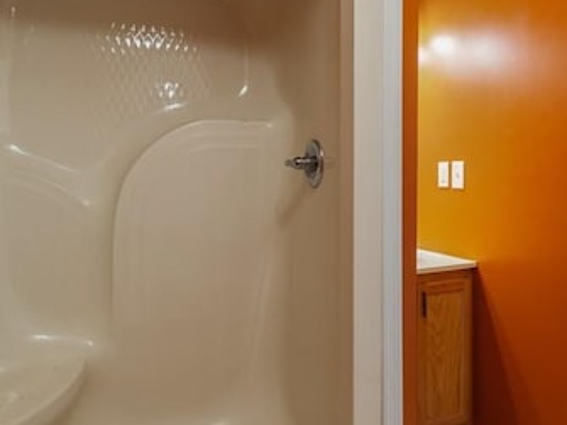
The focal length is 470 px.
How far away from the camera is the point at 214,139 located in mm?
1748

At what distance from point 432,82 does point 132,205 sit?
1447mm

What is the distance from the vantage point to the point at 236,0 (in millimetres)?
1823

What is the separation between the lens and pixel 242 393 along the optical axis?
1.80 meters

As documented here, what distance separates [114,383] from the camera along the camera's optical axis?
1.67 metres

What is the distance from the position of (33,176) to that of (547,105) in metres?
1.77

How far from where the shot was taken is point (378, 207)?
120cm

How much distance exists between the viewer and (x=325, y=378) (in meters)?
1.44

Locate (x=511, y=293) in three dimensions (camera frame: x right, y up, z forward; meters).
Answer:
(0.89, -0.31, 1.76)

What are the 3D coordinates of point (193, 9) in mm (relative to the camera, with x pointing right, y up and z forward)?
(-336, 787, 1786)

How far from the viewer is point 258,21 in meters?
1.84

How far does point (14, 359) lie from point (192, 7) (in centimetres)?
133

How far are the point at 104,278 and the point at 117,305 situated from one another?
0.11 metres

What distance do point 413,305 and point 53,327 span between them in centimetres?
116

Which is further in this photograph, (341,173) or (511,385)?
(511,385)

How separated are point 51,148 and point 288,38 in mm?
907

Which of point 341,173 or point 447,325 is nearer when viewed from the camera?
point 341,173

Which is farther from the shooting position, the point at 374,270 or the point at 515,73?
the point at 515,73

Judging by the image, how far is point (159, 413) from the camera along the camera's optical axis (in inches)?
67.7

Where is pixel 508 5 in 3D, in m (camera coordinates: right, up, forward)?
(0.88, 0.81, 1.67)

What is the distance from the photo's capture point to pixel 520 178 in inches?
66.3
